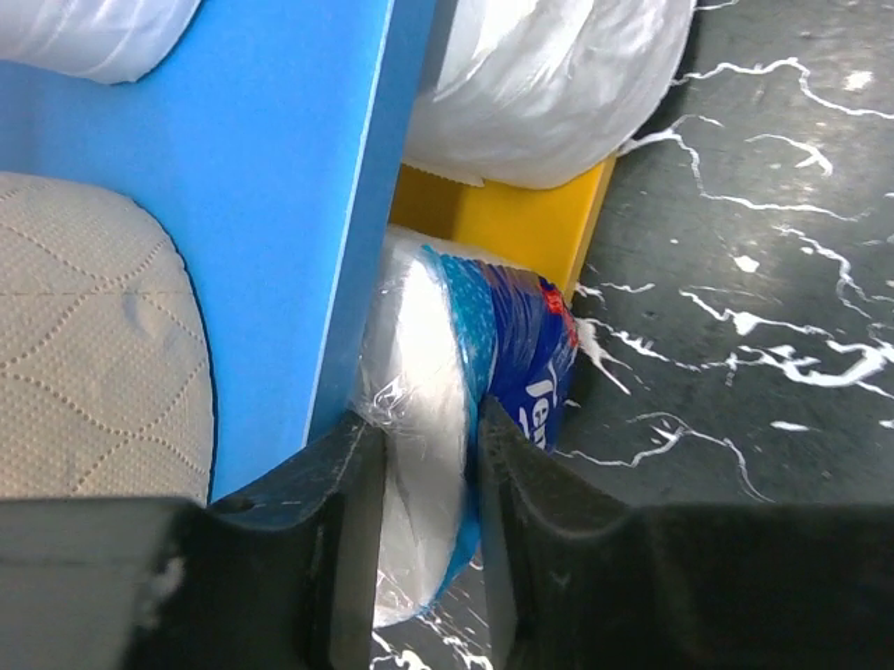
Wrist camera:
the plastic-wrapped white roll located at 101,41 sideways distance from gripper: left 2.8 inches
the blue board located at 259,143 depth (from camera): 4.6 inches
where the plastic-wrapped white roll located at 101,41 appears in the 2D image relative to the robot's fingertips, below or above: above
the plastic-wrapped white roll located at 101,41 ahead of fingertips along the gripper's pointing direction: 1.7 inches
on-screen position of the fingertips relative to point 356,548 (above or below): above
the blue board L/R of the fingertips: left
